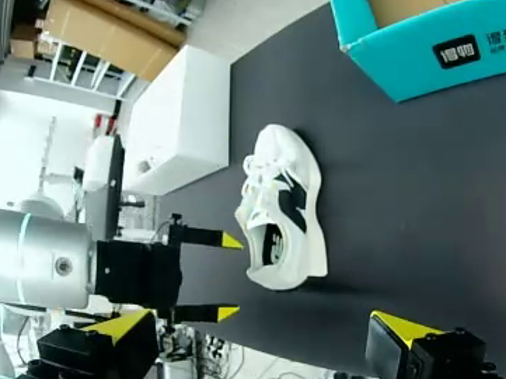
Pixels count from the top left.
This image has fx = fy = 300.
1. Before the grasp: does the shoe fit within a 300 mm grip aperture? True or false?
True
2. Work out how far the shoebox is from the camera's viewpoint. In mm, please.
221
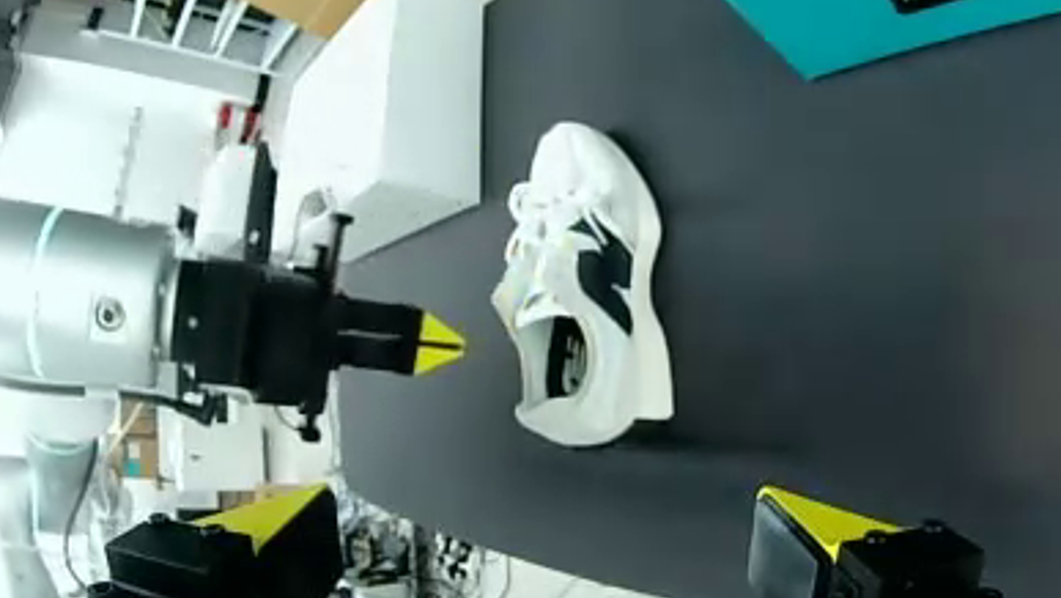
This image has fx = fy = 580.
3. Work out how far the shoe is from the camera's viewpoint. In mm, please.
441
